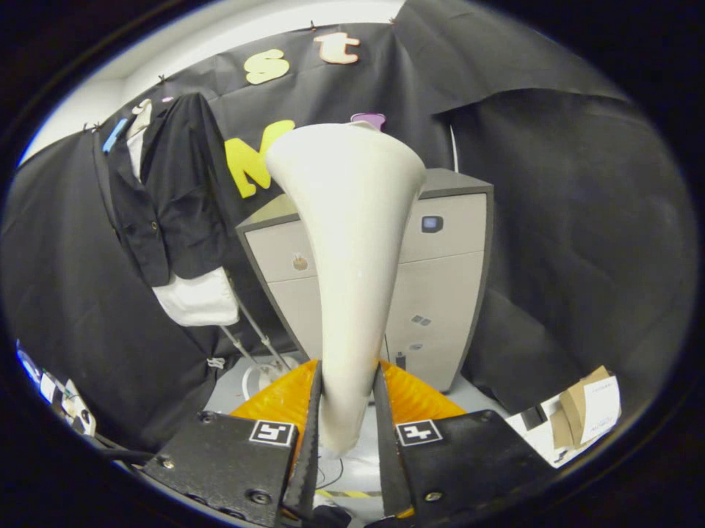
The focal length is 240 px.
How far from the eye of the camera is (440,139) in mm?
593

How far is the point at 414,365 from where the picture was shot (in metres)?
0.38

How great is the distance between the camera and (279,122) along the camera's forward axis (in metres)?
0.54

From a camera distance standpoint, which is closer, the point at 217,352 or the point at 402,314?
the point at 402,314

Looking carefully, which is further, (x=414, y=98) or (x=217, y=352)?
(x=217, y=352)

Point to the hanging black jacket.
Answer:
[169, 191]

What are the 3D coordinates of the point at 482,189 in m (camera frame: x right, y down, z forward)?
(0.162, -0.107, 0.248)

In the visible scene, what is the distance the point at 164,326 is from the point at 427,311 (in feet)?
2.88

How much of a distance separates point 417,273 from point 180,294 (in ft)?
1.83

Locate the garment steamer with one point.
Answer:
(348, 242)

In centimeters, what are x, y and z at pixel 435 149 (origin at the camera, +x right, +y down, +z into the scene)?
(25.1, -40.2, 60.8)

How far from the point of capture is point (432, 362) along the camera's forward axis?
37.8cm

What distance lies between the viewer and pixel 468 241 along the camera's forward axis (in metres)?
0.28

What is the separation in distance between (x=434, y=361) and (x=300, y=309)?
0.27 m

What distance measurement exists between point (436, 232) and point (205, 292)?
0.51 meters

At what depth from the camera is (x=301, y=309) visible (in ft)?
1.04

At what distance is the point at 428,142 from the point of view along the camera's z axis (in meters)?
0.60

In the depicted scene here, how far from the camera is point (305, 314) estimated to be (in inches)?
12.64
